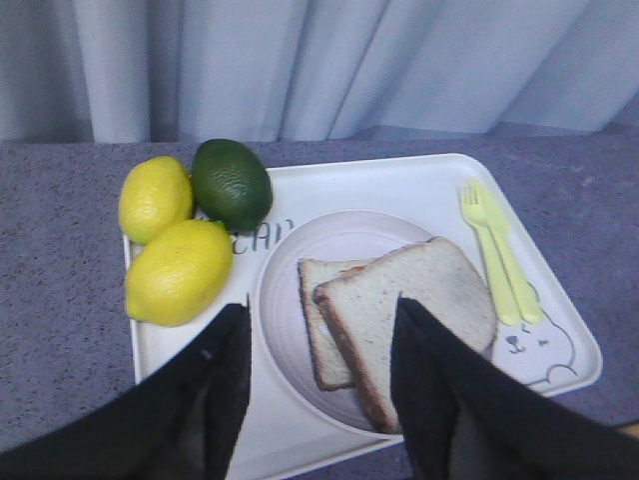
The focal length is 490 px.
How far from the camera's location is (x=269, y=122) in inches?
18.61

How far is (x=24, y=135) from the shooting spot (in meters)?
0.439

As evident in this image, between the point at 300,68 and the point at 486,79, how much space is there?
22.7 centimetres

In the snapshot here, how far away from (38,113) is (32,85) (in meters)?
0.030

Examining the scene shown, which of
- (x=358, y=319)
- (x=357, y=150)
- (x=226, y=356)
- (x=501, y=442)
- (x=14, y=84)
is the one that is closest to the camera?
(x=501, y=442)

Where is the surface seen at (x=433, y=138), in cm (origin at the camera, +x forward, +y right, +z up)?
(59.1, 13.7, 9.5)

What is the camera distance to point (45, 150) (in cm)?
43.5

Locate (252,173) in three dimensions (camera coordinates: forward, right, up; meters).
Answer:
(0.393, -0.055, 0.035)

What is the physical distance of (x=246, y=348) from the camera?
11.0cm

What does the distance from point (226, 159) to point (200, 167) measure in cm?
2.2

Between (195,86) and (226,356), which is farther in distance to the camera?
(195,86)

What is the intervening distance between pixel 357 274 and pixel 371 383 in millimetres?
76

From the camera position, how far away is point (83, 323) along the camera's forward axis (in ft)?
1.171

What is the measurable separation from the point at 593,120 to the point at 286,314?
499 millimetres

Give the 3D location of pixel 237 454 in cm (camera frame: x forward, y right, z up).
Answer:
(32.7, -5.5, -15.7)

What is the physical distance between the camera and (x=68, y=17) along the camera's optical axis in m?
0.372

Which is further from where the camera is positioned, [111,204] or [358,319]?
[111,204]

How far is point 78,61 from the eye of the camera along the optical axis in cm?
40.2

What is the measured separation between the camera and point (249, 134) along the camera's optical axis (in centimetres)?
47.9

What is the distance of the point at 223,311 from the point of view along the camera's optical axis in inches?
4.26

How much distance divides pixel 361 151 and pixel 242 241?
7.26 inches

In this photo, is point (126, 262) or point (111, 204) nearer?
point (126, 262)

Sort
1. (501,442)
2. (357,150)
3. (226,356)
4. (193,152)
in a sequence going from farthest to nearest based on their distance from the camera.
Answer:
(357,150)
(193,152)
(226,356)
(501,442)
